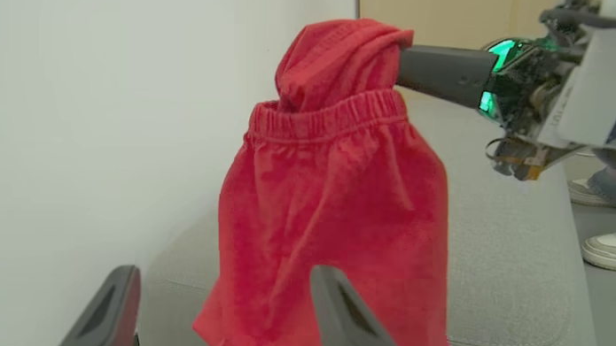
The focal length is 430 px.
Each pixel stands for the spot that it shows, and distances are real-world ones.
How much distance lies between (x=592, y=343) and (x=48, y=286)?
813mm

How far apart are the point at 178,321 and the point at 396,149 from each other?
47.0 centimetres

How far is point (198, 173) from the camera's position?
1106 millimetres

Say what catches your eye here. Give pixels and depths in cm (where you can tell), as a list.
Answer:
- hanging garment (331, 202)
- seat (509, 290): 48.2 cm

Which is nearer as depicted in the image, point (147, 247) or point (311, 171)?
point (311, 171)

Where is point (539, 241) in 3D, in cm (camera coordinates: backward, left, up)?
(-58.7, -29.0, -8.9)

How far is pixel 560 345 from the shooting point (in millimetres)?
436

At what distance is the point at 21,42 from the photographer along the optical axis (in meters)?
0.67

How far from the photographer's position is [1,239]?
24.97 inches

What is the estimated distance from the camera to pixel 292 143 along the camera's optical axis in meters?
0.23

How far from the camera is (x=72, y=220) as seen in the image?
0.76 meters

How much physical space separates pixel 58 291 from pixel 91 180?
0.23 metres

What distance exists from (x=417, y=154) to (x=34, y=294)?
2.450 ft

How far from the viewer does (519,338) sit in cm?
43.5

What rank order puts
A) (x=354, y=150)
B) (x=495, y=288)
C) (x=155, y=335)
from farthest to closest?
(x=155, y=335)
(x=495, y=288)
(x=354, y=150)

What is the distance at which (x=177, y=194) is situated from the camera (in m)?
1.03

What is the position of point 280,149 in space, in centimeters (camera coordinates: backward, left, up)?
(-23.2, 1.5, 1.2)

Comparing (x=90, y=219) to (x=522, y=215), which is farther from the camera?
(x=90, y=219)
